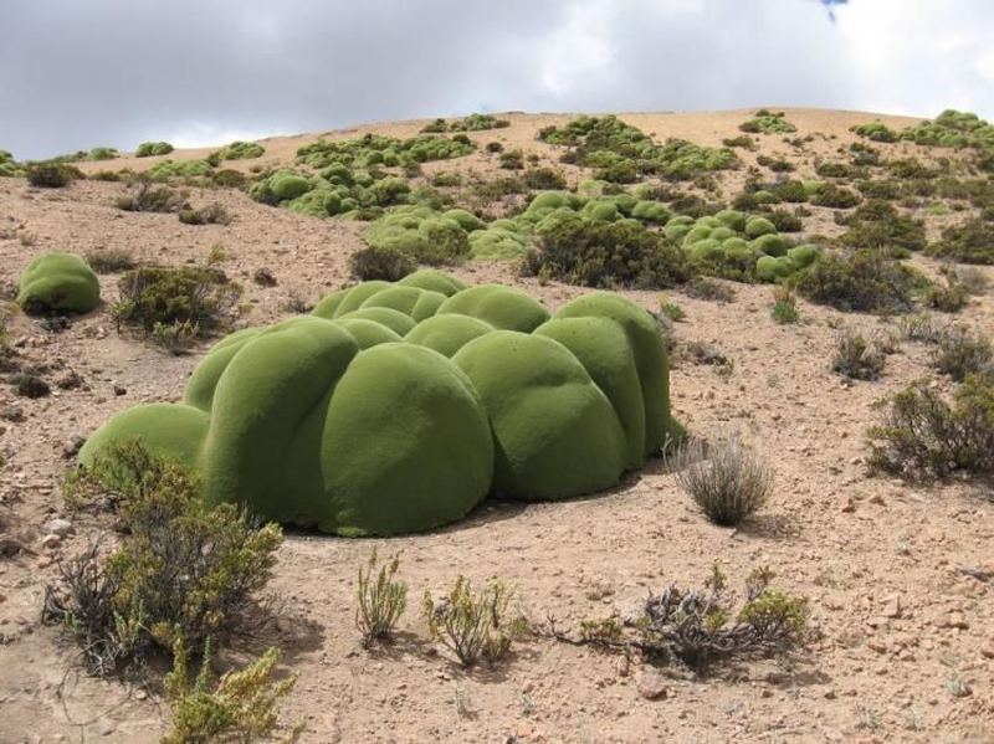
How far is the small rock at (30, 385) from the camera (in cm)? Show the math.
Edge pixels: (9, 382), (50, 390)
Real size ≈ 35.7 cm
Size in the image = sqrt((50 - 9)^2 + (390 - 382)^2) = 42 px
Focal length ≈ 870 px
Depth = focal length * real size / size in the image = 870 * 35.7 / 42 = 739.5 cm
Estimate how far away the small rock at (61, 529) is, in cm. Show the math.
Edge pixels: (45, 527), (73, 527)
Real size ≈ 15.5 cm
Size in the image = 73 - 45 = 28 px
Depth = focal length * real size / size in the image = 870 * 15.5 / 28 = 481.6 cm
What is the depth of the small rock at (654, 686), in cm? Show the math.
Edge pixels: (637, 686), (668, 686)
Real size ≈ 13.5 cm
Size in the image = 668 - 637 = 31 px
Depth = focal length * real size / size in the image = 870 * 13.5 / 31 = 378.9 cm
